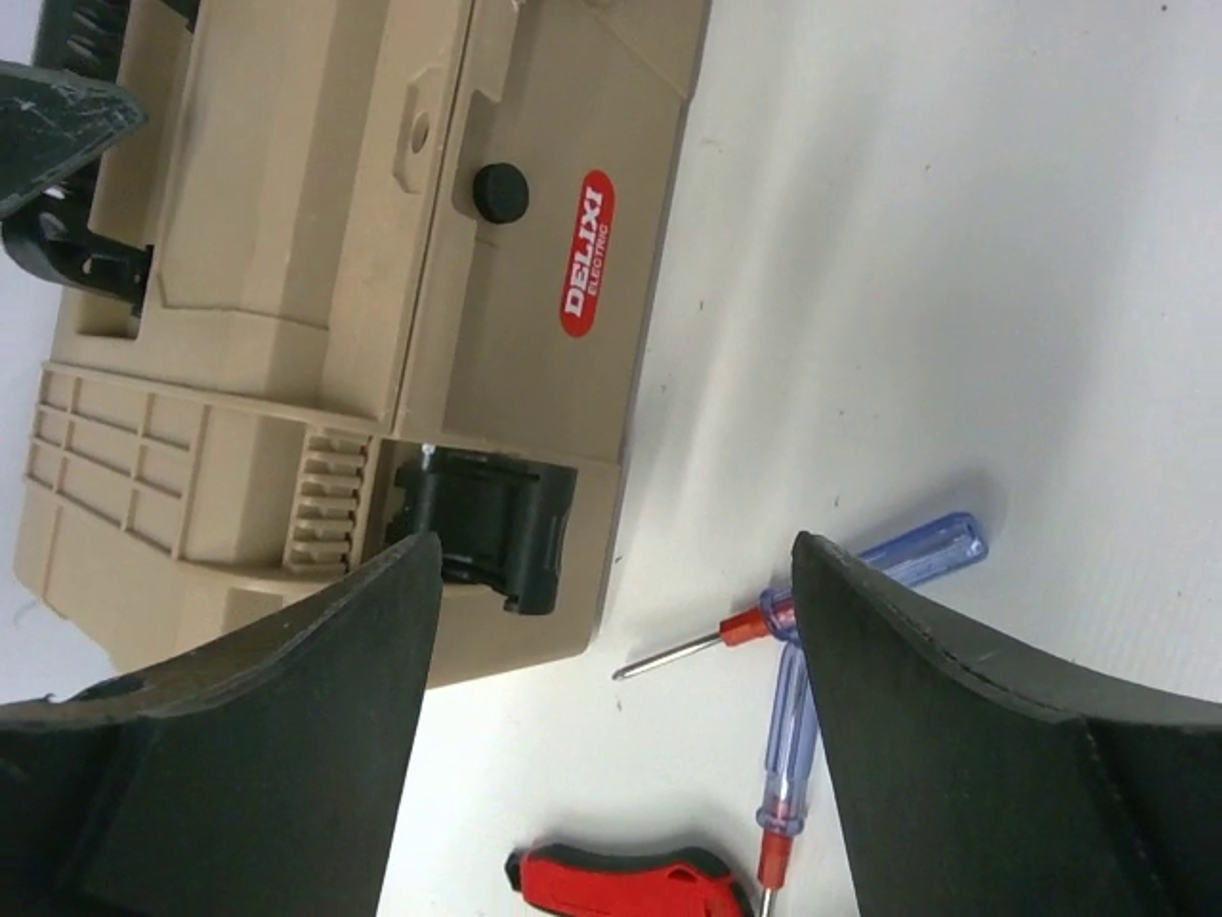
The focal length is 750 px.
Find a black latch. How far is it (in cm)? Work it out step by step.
Location: (487, 526)
Edges: (395, 515), (563, 544)
Size in pixels = √((563 − 395)² + (544 − 515)²) = 170 px
Physical size ≈ 6.2 cm
Distance from the camera = focal length × physical size / size in pixels = 750 × 6.2 / 170 = 27.4 cm
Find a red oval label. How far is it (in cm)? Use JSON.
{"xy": [587, 255], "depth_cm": 34.4}
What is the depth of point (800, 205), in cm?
36.0
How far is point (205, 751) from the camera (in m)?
0.07
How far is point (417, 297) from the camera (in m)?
0.25
